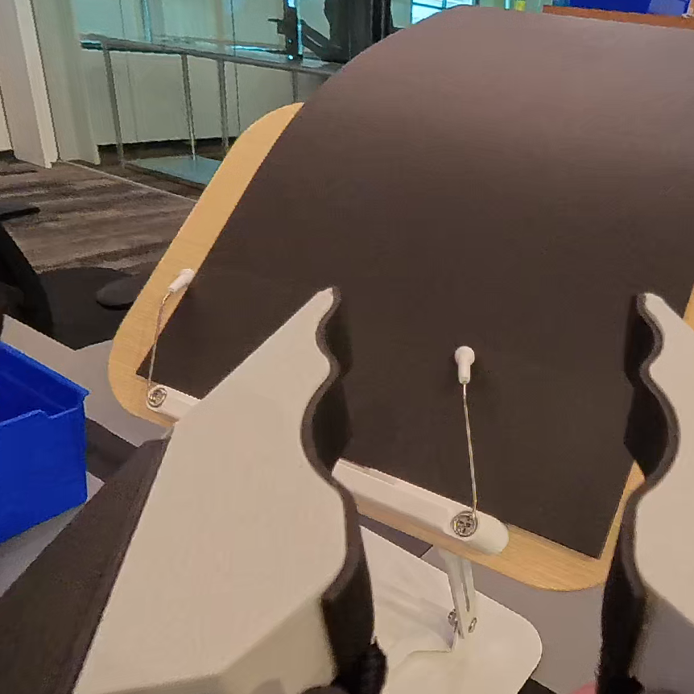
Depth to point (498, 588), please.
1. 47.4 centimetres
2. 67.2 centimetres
1
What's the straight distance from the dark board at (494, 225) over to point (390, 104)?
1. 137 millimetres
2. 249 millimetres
1
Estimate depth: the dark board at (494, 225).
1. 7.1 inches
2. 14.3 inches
2
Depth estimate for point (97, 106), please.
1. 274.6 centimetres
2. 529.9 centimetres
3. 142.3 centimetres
2
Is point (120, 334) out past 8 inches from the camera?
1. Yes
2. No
1
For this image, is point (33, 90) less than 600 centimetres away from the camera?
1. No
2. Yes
2
